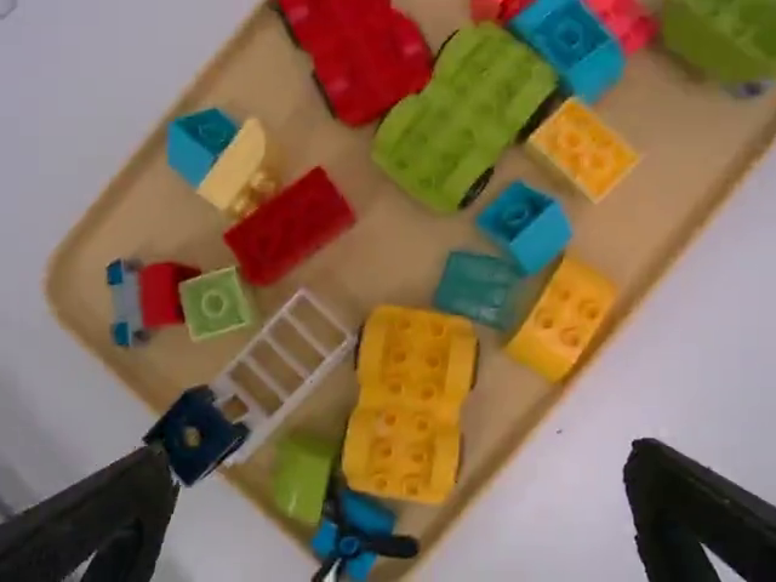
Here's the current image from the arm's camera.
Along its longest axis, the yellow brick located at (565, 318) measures 0.061 m.
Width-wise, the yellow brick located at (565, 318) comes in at 0.033 m.
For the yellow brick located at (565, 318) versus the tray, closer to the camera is the yellow brick.
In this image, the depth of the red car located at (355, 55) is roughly 0.250 m.
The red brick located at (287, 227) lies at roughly 0.253 m from the camera.
